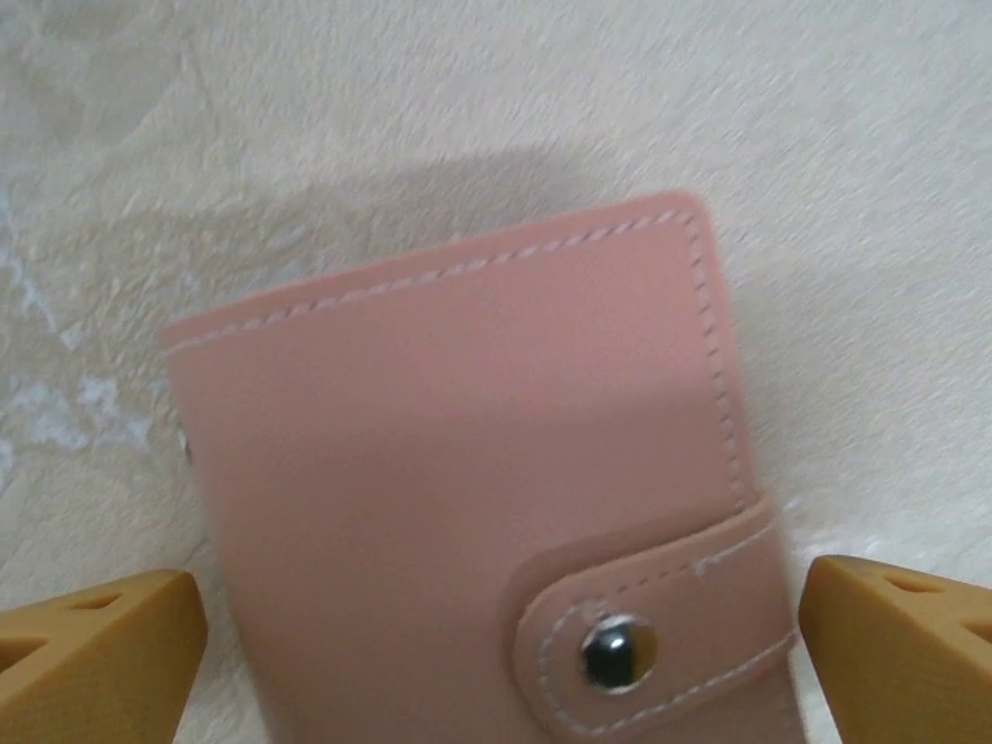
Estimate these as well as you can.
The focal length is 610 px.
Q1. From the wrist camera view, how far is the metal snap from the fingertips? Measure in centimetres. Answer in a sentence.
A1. The straight-line distance between the gripper tips and the metal snap is 2.7 centimetres.

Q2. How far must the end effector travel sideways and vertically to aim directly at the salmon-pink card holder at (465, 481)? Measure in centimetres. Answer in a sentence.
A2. Lining the jaws up with the salmon-pink card holder requires a translation of 0.4 centimetres to the left and 2.8 centimetres up.

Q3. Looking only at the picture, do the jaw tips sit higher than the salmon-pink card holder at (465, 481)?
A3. No.

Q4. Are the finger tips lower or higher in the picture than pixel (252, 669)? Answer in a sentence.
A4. The finger tips are higher in the picture.

